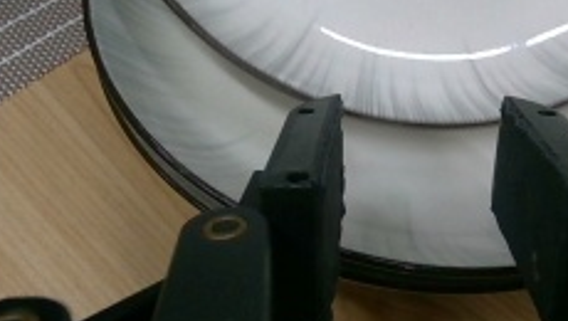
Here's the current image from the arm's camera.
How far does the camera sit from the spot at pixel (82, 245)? 147 millimetres.
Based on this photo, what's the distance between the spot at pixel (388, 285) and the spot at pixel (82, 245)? 87 millimetres.
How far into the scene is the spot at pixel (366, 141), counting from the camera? 154 millimetres.
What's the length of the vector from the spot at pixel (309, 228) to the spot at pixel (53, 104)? 121 millimetres.
